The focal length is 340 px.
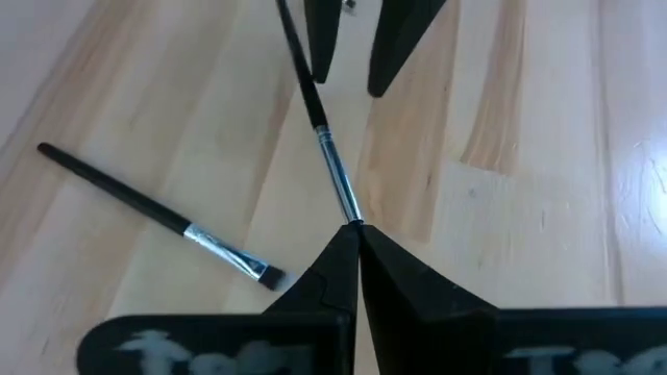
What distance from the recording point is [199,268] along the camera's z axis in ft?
0.502

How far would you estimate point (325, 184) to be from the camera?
172 millimetres

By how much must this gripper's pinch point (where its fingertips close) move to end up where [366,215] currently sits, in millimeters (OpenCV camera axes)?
(7, -4, 60)

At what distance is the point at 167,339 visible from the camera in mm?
34

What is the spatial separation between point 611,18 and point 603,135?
97mm

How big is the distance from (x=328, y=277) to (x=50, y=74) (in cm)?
19.4

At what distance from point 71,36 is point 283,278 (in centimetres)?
17.4

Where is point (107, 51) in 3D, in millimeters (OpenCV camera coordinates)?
(-121, -72, 182)

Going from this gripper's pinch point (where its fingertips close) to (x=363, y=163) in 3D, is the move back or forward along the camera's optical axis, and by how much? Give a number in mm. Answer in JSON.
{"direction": "forward", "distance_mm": 69}

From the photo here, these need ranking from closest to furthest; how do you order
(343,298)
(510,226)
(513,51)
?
1. (343,298)
2. (510,226)
3. (513,51)

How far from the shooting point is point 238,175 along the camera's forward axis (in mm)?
169

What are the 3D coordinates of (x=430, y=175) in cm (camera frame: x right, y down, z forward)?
(5.3, -0.5, 18.0)

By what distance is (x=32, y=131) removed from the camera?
16.4 cm

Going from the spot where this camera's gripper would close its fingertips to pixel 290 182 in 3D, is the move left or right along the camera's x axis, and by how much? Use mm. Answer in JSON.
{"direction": "left", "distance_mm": 31}

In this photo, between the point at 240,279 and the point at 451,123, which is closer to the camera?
the point at 240,279

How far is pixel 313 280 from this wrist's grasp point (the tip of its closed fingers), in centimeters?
4.2

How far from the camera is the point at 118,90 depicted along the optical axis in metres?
0.176

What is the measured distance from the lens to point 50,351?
13.6 centimetres

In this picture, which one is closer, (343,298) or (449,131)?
(343,298)

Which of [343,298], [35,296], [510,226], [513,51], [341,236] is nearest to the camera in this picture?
[343,298]

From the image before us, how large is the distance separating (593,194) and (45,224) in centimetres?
27.8

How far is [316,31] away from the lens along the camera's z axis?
136mm

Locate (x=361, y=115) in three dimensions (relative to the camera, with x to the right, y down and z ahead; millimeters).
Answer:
(16, -39, 187)

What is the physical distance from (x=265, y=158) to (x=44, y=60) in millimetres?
128

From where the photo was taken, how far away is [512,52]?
0.701 ft

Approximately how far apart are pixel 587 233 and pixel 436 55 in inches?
5.13

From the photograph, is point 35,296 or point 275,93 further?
point 275,93
